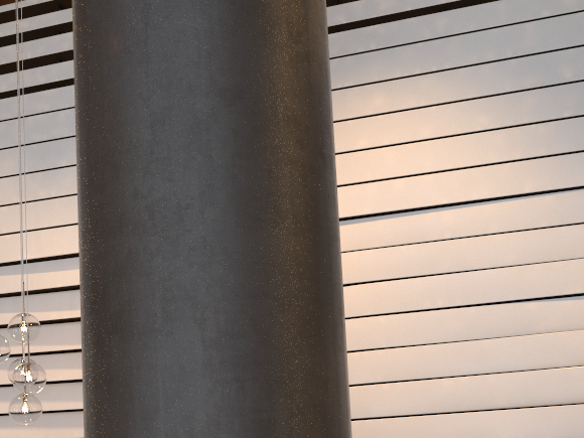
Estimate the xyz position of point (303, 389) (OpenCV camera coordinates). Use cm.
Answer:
(1, 21, 111)

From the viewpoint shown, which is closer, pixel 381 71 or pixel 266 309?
pixel 266 309

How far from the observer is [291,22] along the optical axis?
1244 millimetres

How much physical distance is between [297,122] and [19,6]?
16.6 feet

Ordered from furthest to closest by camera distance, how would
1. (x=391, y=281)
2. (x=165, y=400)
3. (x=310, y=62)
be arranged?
1. (x=391, y=281)
2. (x=310, y=62)
3. (x=165, y=400)

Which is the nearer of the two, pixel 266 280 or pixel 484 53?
pixel 266 280

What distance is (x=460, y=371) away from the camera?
14.4 feet

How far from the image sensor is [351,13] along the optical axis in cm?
508

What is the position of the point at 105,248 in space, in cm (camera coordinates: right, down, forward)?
(-24, 4, 116)

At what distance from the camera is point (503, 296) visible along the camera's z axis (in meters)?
4.45

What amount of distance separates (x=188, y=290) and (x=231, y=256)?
0.07 metres

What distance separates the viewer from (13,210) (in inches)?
215

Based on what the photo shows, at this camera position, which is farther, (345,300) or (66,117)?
(66,117)

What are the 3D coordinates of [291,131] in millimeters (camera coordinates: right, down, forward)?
(-1, -113, 1197)

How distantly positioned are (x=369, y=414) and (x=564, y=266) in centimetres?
122

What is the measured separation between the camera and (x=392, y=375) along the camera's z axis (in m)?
4.52

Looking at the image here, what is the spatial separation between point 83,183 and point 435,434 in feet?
11.0

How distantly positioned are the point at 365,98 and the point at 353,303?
1115 millimetres

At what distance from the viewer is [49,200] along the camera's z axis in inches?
213

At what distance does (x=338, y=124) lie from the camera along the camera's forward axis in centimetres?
496

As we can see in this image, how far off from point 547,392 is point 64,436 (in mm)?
3037

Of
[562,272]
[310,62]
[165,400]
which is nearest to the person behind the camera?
[165,400]

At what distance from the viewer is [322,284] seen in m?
1.18
